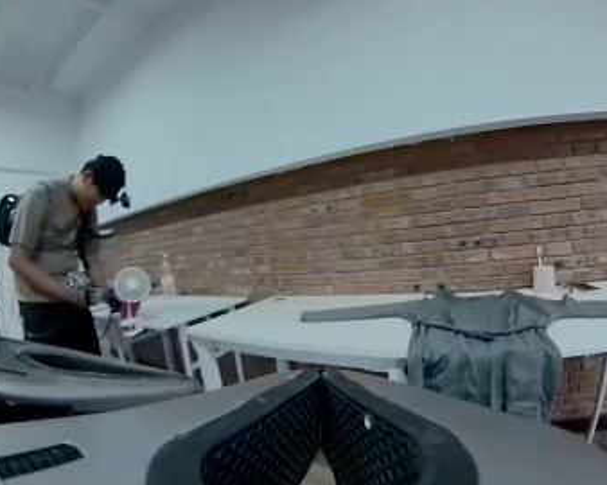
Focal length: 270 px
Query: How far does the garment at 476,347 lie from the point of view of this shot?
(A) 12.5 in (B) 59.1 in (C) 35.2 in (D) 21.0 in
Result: D
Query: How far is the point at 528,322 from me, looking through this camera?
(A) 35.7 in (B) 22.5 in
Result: B
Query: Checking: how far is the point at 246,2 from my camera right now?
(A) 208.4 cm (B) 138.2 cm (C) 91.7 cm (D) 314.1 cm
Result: B
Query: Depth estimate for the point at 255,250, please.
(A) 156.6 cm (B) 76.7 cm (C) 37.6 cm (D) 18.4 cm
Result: A
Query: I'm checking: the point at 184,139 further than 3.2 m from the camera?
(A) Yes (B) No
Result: B
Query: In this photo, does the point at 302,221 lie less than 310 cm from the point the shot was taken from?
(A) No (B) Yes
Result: B
